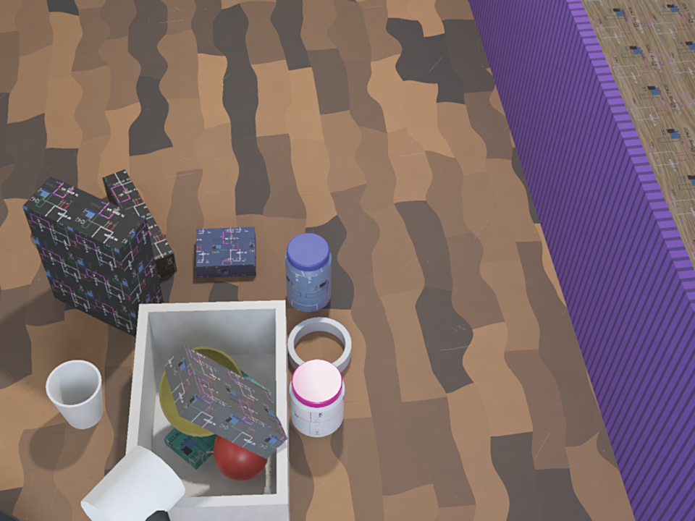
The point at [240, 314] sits 1.4 meters from the camera.
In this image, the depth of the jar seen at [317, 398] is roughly 1.4 meters.
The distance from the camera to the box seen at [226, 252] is 1.6 meters.
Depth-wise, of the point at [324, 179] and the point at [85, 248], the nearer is the point at [85, 248].
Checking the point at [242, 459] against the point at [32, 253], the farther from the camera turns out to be the point at [32, 253].
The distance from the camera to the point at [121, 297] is 1.5 meters.
